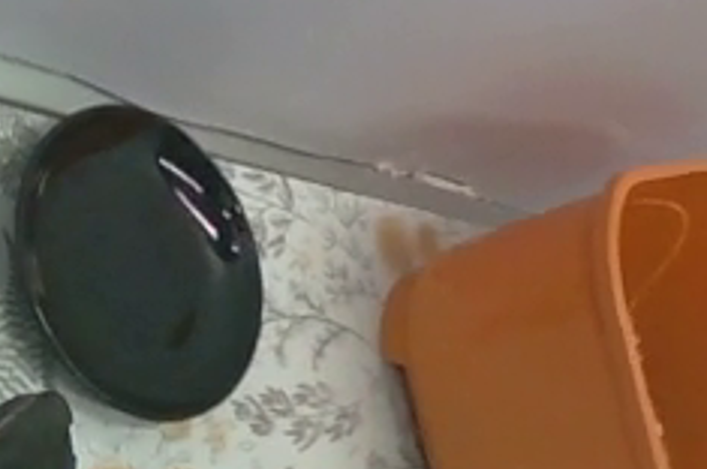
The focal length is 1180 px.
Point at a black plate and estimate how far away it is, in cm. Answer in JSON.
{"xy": [136, 251], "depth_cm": 55.4}
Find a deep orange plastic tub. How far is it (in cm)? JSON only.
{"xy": [591, 356], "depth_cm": 62.3}
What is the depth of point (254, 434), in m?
0.607
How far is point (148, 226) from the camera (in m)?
0.562
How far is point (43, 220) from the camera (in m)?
0.507
